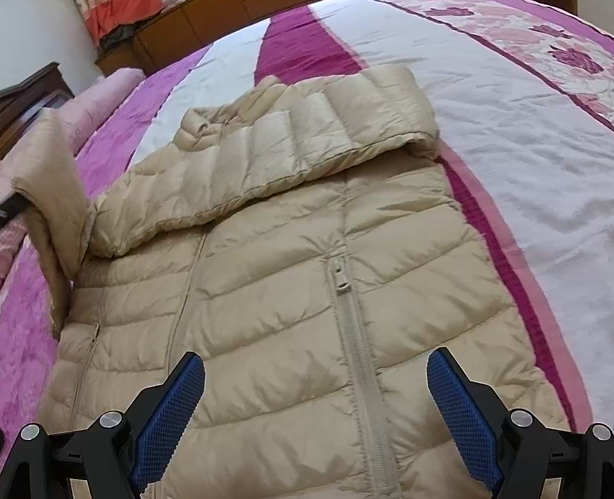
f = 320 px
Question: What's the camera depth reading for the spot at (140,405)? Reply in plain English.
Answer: Roughly 7.6cm.

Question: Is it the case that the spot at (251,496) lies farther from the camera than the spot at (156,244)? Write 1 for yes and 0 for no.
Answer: 0

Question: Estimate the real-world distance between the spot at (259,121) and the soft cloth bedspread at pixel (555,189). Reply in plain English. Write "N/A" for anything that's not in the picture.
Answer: It's about 31.3cm.

